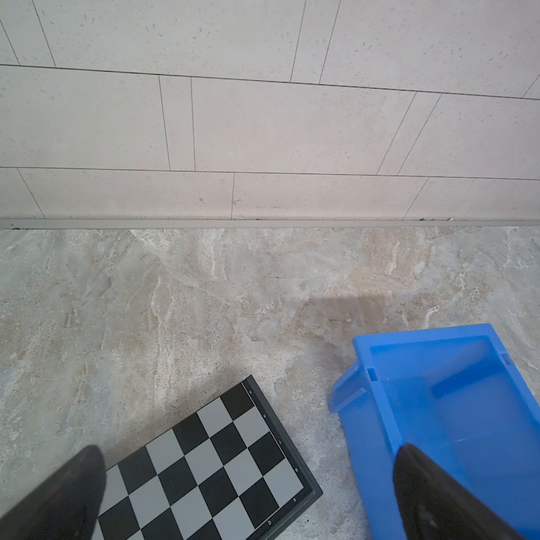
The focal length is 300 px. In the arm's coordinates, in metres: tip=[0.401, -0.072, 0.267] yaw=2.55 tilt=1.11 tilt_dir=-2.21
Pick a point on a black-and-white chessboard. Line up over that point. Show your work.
Black-and-white chessboard: at (222, 480)
Where the gripper would land: (229, 490)
Error right in the picture ≈ -0.007 m
Error up in the picture ≈ 0.006 m
Picture right, in the arm's axes = (cos(yaw), sin(yaw)) = (cos(2.55), sin(2.55)) = (-0.830, 0.558)
Picture up, in the arm's axes = (-sin(yaw), cos(yaw)) = (-0.558, -0.830)
Move = error right × picture right + error up × picture up = -0.007 × (-0.830, 0.558) + 0.006 × (-0.558, -0.830) = (0.002, -0.009) m
Goal = tip + move = (0.401, -0.072) + (0.002, -0.009) = (0.403, -0.081) m
Length of the move = √(0.002² + (-0.009)²) = 0.009 m
Lined up already (within 0.02 m)? 0.009 < 0.02, so yes
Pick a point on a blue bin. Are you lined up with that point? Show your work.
Blue bin: at (432, 389)
Where the gripper would land: (229, 490)
Error right in the picture ≈ 0.246 m
Error up in the picture ≈ 0.102 m
Picture right, in the arm's axes = (cos(yaw), sin(yaw)) = (cos(2.55), sin(2.55)) = (-0.830, 0.558)
Picture up, in the arm's axes = (-sin(yaw), cos(yaw)) = (-0.558, -0.830)
Move = error right × picture right + error up × picture up = 0.246 × (-0.830, 0.558) + 0.102 × (-0.558, -0.830) = (-0.261, 0.053) m
Goal = tip + move = (0.401, -0.072) + (-0.261, 0.053) = (0.140, -0.019) m
Length of the move = √((-0.261)² + 0.053²) = 0.266 m
Lined up (within 0.02 m)? 0.266 ≥ 0.02, so no
